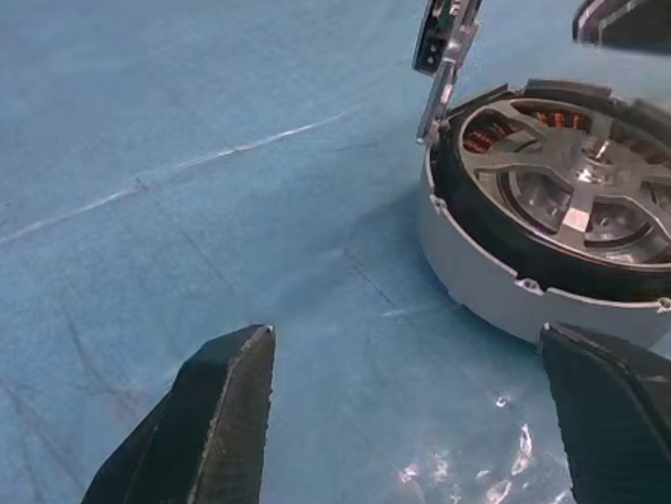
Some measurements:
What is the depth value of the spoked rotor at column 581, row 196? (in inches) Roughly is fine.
7 inches.

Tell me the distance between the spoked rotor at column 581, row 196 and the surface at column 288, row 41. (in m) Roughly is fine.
0.16 metres.

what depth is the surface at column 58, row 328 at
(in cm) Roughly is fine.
17 centimetres.

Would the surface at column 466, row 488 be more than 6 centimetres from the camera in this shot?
Yes.

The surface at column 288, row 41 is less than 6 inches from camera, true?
No.

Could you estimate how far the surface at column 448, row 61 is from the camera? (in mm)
138 millimetres.

